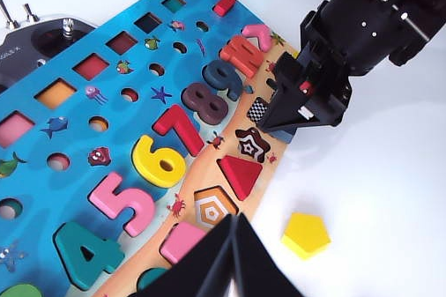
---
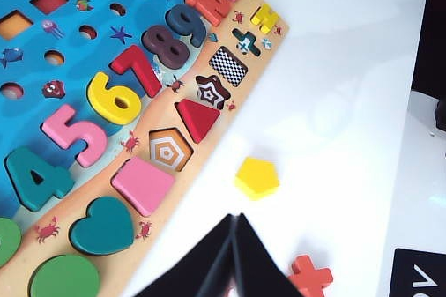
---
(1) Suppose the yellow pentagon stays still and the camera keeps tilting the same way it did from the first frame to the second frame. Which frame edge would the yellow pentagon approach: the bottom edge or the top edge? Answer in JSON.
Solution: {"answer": "the top edge"}
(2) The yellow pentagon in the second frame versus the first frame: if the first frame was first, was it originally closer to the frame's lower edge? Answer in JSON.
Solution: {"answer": "yes"}
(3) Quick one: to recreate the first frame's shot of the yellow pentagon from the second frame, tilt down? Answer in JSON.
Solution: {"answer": "no"}
